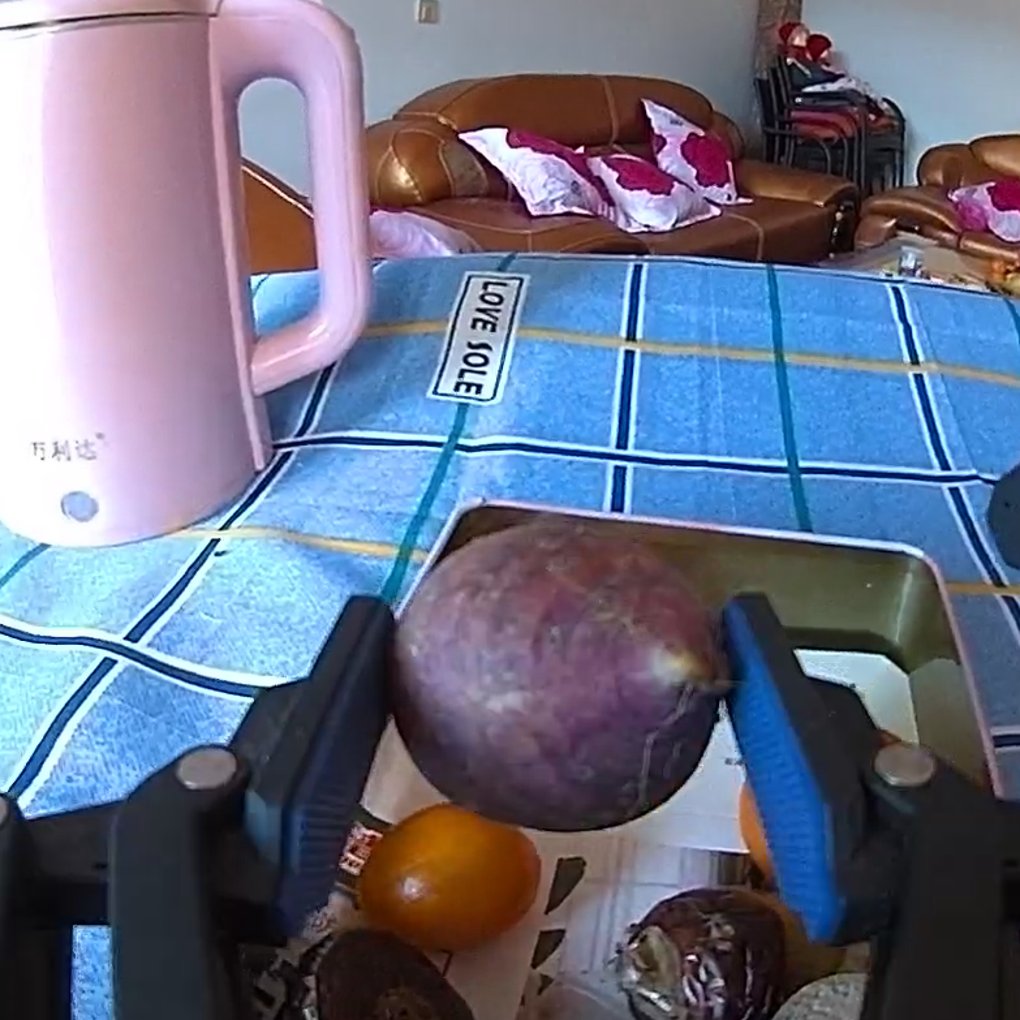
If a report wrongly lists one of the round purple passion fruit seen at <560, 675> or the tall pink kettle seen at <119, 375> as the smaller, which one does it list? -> The tall pink kettle.
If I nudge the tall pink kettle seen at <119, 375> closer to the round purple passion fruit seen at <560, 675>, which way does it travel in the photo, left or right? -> Right.
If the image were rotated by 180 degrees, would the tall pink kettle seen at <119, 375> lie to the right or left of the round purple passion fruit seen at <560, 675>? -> Right.
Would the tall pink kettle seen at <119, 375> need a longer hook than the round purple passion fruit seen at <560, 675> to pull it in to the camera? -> Yes.
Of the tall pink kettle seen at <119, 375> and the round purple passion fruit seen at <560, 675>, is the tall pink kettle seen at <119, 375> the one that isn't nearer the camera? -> Yes.
